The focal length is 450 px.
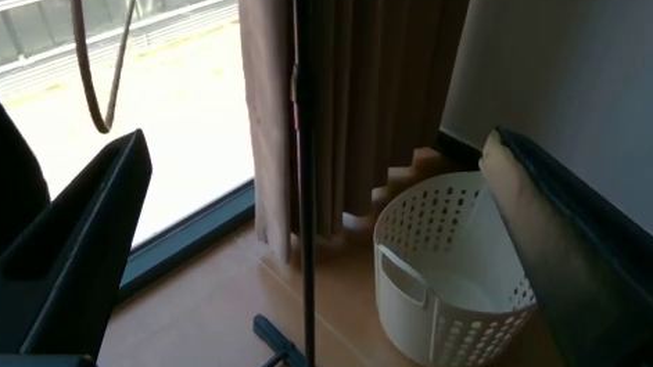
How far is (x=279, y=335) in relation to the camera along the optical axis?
3.806 feet

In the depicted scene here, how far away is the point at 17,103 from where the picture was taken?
2.984 feet

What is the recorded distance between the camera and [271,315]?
1.230 metres

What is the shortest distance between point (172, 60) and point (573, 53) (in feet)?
3.523

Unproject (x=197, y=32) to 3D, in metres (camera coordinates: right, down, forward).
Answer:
(-0.332, -0.388, 1.117)

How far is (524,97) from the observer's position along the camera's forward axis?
142.4 cm

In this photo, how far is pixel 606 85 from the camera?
49.45 inches

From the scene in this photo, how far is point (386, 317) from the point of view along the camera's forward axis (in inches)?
44.06

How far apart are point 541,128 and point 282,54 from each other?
90.7 centimetres

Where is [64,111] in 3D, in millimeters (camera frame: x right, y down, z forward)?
(-608, -167, 987)

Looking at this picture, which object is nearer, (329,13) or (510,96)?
(329,13)

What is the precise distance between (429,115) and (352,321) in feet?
2.416

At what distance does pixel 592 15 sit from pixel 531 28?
154mm

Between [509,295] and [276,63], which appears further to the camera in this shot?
[509,295]

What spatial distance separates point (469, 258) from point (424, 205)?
0.210 meters

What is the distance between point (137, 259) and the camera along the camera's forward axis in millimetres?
1266

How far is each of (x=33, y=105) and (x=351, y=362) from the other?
96.1cm

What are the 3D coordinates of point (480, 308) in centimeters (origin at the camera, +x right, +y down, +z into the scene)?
(41.0, 33.5, 127.1)

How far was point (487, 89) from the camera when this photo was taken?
58.93 inches

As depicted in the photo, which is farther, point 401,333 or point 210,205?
point 210,205

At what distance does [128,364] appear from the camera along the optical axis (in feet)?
3.611
